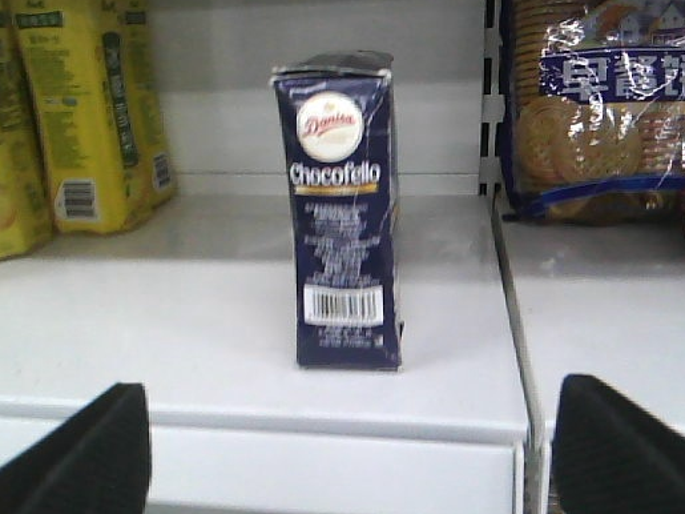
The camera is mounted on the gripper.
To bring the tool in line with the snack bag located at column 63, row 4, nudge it left.
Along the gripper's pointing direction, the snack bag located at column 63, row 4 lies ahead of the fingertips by 34.6 cm.
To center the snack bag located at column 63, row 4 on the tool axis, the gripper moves 17.7 cm left and 7.5 cm up.
